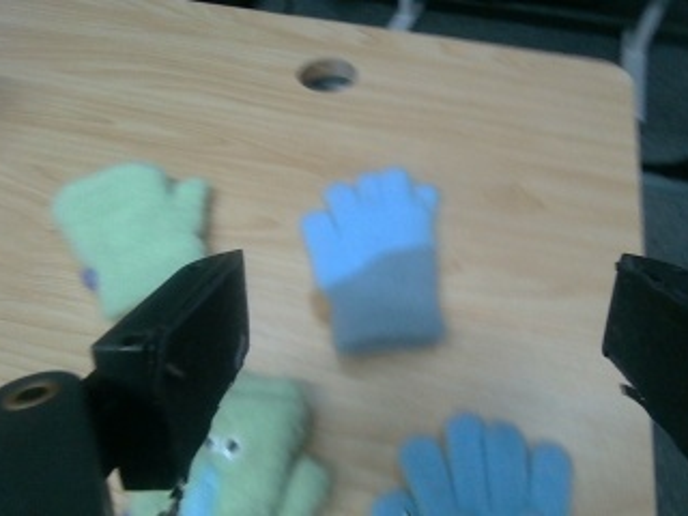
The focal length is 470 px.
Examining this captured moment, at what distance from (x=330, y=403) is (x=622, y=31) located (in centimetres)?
167.5

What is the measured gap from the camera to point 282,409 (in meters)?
0.205

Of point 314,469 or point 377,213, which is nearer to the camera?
point 314,469

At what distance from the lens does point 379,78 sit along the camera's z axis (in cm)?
38.9

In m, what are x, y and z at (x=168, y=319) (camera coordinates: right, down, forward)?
(-0.025, 0.009, 0.070)

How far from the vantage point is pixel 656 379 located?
0.074 m

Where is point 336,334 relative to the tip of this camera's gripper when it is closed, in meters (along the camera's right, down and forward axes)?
(-0.021, 0.032, 0.125)

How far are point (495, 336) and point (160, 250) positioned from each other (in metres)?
0.191

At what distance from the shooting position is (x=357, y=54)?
16.25 inches

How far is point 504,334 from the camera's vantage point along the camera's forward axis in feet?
0.804

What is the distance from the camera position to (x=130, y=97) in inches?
15.46

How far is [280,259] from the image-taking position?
0.286 m

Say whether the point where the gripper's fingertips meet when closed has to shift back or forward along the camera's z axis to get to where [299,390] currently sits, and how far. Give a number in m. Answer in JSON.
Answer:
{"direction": "forward", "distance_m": 0.107}

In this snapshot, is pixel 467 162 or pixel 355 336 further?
pixel 467 162

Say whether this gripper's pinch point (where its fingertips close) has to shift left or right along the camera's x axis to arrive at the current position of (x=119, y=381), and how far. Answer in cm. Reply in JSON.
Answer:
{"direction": "left", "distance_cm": 4.7}

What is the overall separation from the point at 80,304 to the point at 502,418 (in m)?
0.238

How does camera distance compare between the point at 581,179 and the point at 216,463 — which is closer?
the point at 216,463

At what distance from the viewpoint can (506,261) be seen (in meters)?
0.272

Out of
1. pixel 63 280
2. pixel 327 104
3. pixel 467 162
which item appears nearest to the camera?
pixel 63 280

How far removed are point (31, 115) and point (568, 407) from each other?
1.420ft

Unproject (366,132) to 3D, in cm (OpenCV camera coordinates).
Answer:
(1.8, -9.4, 35.0)

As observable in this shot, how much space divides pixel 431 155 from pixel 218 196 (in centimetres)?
15.0

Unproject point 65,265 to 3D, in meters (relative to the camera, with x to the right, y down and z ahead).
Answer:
(-0.167, 0.004, 0.295)

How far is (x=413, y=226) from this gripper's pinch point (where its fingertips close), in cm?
17.0

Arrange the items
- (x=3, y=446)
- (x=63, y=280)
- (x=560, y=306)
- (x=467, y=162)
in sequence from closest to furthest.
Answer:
(x=3, y=446), (x=560, y=306), (x=63, y=280), (x=467, y=162)

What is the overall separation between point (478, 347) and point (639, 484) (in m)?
0.093

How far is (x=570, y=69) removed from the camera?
1.255ft
